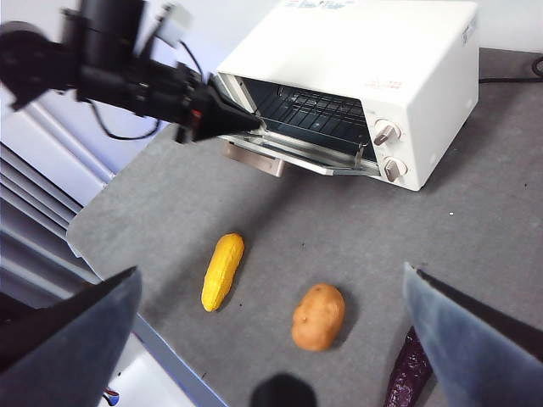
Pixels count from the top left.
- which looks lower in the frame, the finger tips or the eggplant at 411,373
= the eggplant at 411,373
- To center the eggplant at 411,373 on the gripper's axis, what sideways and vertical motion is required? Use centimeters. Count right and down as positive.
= (15.3, 26.9)
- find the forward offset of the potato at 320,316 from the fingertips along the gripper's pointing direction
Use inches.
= 11.4
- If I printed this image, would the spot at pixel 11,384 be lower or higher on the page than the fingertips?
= lower
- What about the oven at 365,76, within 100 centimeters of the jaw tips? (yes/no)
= yes
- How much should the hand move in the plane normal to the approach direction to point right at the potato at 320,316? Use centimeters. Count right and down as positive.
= (5.5, 24.3)
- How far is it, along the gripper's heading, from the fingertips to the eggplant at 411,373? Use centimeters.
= 22.3
